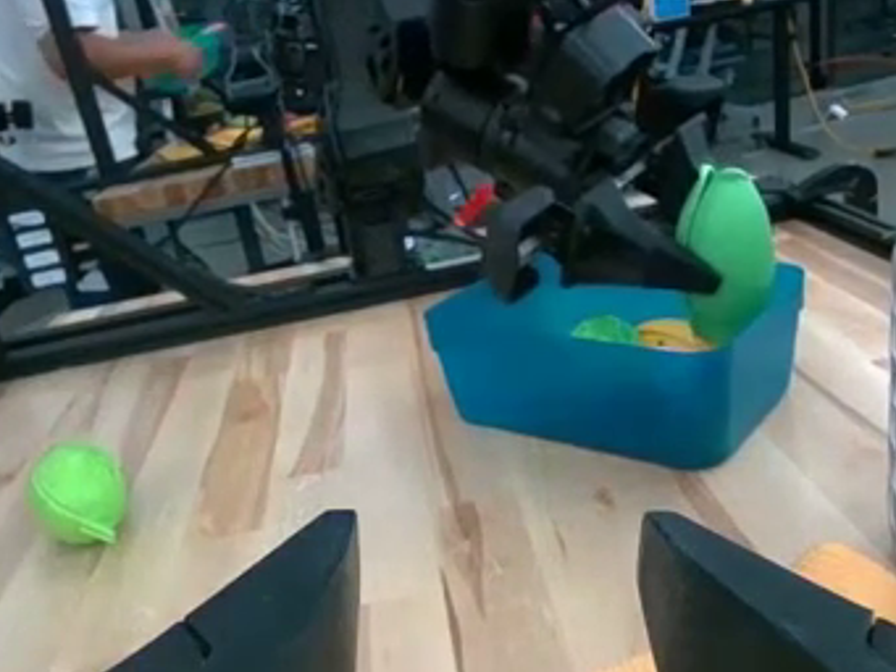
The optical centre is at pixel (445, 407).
Question: Please state where the lime toy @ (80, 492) is relative to the camera as three numbers (x, y, z) in millimetres, using axes x right, y down, z forward.
Answer: (-193, 48, 457)

